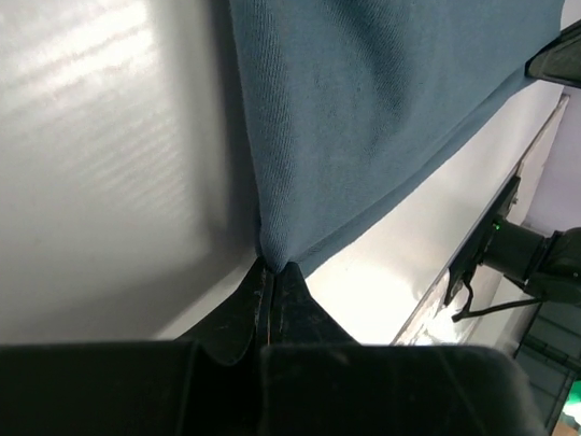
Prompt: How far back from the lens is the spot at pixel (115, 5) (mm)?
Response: 82

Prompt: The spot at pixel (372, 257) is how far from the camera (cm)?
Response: 25.7

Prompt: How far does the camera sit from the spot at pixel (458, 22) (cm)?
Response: 17.0

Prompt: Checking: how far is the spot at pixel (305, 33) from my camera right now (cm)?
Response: 10.9

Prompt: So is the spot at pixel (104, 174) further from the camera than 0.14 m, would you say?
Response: no

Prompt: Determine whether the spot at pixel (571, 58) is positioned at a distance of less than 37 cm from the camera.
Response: yes

